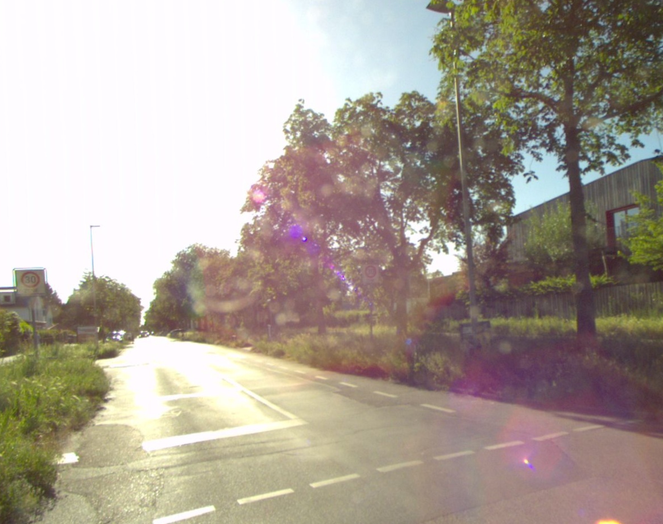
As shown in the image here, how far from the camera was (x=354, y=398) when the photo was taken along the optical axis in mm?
10484

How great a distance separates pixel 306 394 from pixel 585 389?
6.03 metres

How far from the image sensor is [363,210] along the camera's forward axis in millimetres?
21413

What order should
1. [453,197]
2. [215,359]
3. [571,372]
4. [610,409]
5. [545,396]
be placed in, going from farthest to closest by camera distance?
[215,359]
[453,197]
[571,372]
[545,396]
[610,409]

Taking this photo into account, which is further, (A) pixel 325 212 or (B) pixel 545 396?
(A) pixel 325 212

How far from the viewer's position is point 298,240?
25681 millimetres

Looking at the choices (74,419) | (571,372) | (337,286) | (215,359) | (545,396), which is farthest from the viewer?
(337,286)

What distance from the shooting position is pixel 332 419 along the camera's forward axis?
334 inches

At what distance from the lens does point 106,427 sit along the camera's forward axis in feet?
31.0

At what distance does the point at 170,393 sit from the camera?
1330 cm

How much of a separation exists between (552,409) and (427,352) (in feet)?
14.8

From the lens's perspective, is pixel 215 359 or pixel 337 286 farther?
pixel 337 286

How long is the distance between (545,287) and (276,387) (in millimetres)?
15812

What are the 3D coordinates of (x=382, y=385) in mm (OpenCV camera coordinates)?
(1300, 2977, 12104)

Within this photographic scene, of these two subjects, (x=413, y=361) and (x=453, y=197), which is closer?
(x=413, y=361)

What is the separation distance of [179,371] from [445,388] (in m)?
12.2

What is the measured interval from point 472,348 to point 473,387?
3.20ft

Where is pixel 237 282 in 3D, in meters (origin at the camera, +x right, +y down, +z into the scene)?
(-7.30, 1.76, 42.59)

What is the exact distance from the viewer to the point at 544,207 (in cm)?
3278

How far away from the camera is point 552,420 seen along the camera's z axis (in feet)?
23.7

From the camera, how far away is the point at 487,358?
30.4 ft

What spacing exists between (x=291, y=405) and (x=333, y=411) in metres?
1.31

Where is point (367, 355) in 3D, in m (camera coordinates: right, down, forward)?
(1.08, 2.61, 14.07)
